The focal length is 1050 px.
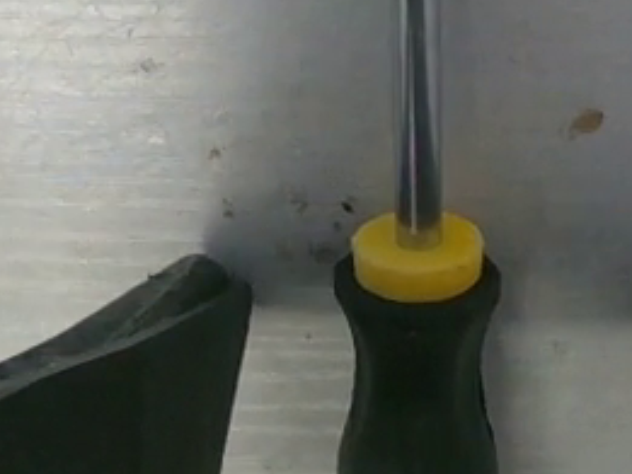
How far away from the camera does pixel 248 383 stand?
0.166 m

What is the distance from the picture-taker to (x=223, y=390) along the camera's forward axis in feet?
0.486

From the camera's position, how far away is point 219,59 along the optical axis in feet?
0.448

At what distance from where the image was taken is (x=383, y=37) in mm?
131

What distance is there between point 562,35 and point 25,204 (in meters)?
0.078

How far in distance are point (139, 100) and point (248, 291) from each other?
31mm

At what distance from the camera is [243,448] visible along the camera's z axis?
174 millimetres

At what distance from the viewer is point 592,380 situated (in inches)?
6.17

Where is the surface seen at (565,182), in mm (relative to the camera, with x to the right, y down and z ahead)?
(34, -7, 139)

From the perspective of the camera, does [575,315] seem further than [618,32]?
Yes

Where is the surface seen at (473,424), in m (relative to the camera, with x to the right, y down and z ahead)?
(0.022, 0.025, 0.144)

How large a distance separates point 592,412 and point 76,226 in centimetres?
8.1

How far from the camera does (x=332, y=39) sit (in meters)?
0.132

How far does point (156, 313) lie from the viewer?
4.81 inches

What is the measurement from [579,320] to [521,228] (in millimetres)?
18

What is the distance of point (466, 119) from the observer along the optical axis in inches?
5.35

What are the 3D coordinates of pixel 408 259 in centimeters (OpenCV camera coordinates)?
(1.2, 0.3, 13.4)

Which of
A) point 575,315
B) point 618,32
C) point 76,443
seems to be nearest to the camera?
point 76,443

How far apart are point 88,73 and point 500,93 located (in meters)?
0.053

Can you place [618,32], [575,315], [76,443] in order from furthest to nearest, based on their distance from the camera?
[575,315]
[618,32]
[76,443]

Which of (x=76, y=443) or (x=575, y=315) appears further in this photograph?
(x=575, y=315)
